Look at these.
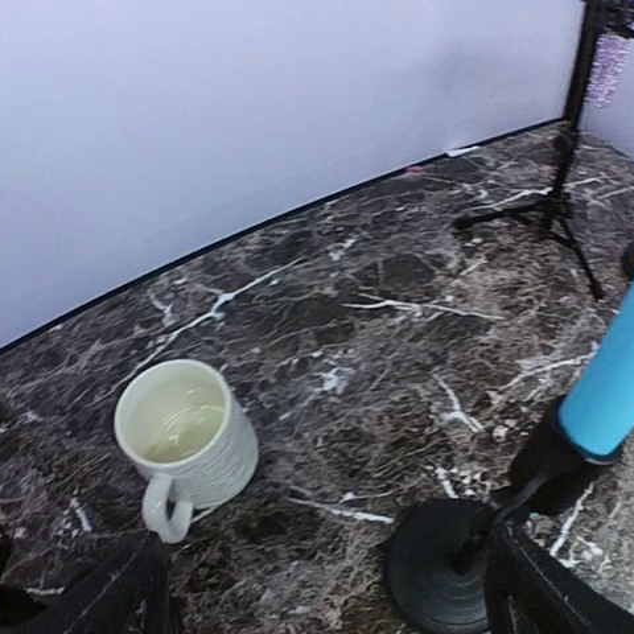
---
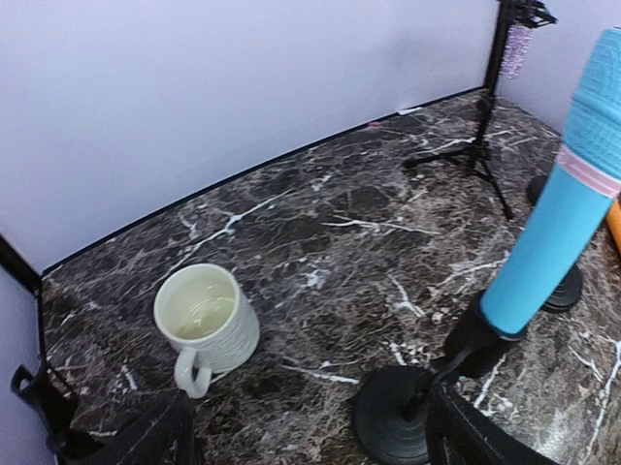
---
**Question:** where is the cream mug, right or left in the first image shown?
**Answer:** Left

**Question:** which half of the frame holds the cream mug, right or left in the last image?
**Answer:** Left

